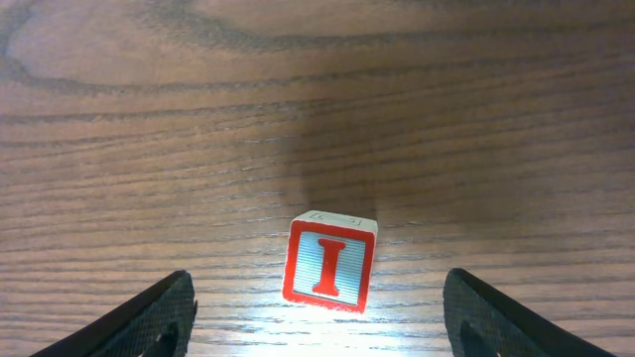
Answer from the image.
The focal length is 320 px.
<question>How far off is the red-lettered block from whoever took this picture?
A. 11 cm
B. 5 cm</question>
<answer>A.</answer>
